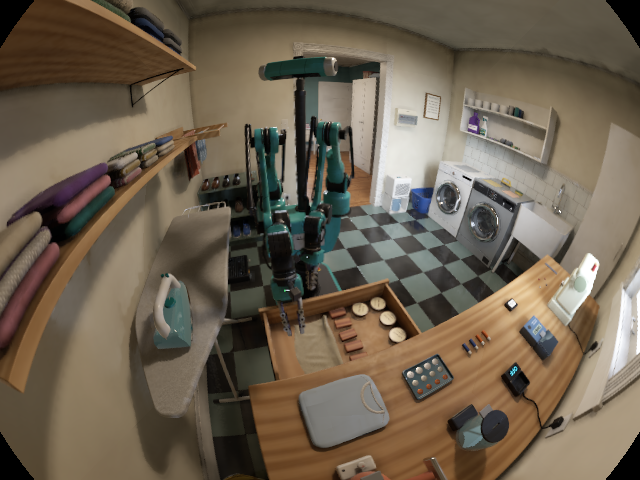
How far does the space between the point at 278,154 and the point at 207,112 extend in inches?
37.32

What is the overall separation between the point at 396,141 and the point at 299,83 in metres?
2.285

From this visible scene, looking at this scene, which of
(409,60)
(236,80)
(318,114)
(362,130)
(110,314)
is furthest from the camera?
(318,114)

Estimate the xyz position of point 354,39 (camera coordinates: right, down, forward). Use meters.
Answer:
(0.393, -2.284, 1.820)

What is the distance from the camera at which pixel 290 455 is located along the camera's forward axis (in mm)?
377

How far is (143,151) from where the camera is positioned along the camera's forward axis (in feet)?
1.544

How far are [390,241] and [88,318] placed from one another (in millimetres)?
2597

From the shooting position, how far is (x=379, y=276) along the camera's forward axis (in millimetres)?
2029

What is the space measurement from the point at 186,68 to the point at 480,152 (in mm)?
3289

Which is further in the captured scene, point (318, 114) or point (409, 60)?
point (318, 114)

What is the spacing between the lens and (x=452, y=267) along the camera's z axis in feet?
6.910

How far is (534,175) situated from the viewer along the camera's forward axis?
5.431 ft

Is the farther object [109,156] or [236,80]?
[236,80]

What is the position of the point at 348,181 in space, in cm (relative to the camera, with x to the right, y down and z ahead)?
(14.7, -30.2, 112.7)

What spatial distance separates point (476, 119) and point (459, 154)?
66.8 cm

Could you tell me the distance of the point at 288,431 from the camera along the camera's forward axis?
435mm

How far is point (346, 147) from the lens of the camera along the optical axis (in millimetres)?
6119

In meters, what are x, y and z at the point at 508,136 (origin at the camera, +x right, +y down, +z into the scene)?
(2.304, -1.265, 1.853)

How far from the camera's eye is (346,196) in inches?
45.78

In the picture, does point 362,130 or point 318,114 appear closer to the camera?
point 362,130

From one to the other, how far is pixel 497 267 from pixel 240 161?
3239mm

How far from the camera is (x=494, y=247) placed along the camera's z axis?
6.363 ft

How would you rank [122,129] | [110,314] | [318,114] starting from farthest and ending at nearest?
[318,114] > [122,129] > [110,314]
